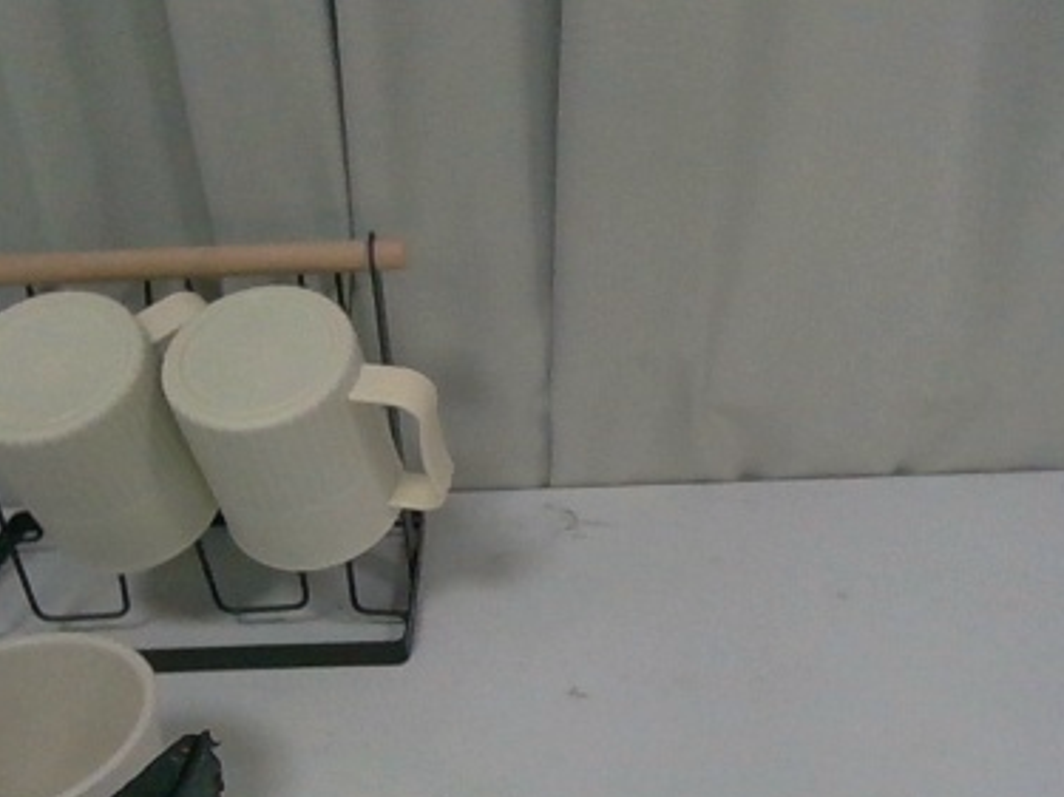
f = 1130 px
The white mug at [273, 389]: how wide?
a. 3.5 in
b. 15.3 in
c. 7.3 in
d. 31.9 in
a.
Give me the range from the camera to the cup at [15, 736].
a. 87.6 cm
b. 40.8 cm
b.
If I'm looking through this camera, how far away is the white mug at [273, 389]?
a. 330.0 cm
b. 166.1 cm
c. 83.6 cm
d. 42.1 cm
d.
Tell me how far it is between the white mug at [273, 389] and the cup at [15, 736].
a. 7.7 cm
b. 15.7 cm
b.
